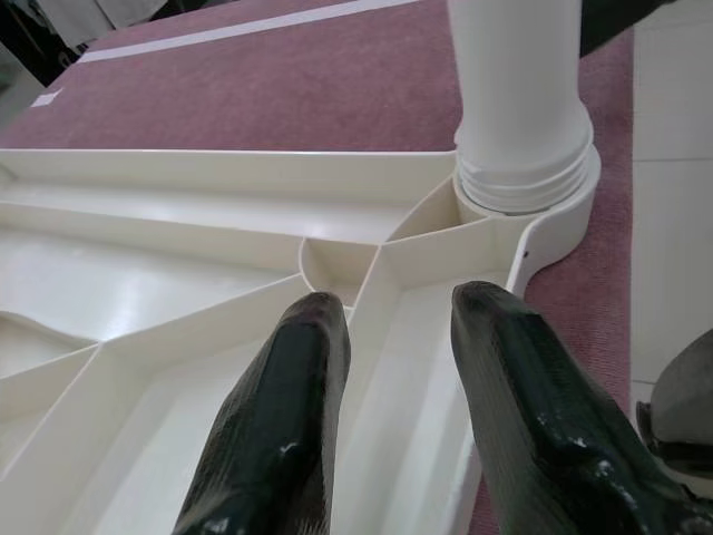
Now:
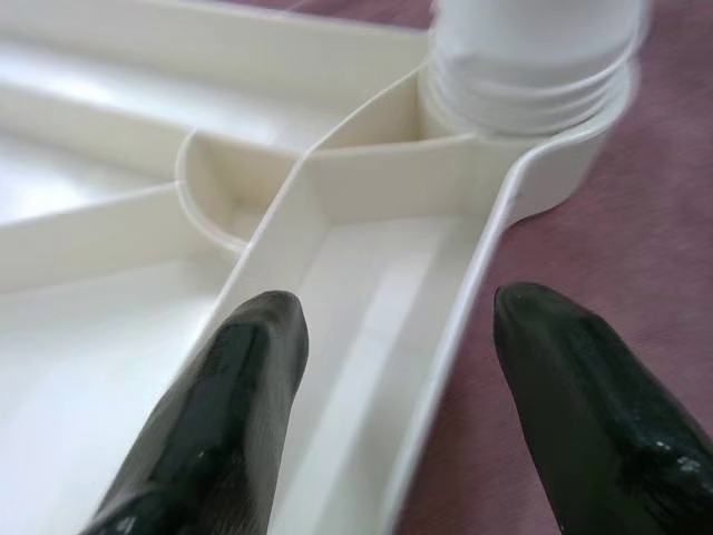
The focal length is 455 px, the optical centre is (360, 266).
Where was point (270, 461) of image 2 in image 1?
on the gripper
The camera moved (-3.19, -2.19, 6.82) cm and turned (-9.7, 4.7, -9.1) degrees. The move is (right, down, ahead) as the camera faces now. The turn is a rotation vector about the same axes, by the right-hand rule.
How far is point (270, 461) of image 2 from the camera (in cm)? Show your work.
Match in image 1: it moves with the camera, so can't triangulate
Depth ≈ 7.1 cm
